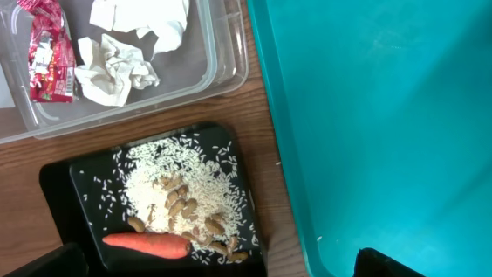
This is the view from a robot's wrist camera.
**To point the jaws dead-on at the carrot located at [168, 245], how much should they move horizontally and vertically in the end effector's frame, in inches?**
2.5 left, 6.9 down

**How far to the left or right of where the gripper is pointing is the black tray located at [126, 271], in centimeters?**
13.6 left

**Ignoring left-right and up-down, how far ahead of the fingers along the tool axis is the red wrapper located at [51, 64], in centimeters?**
27.3

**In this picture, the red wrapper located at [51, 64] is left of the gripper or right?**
left

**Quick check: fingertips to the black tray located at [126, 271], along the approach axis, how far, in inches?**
8.7

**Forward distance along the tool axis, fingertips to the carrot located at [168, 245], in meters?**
0.192

